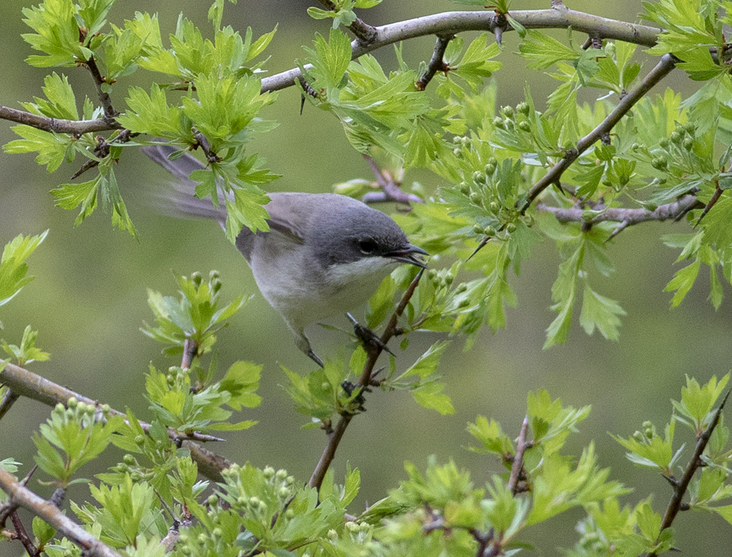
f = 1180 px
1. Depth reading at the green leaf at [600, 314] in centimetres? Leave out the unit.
46.3
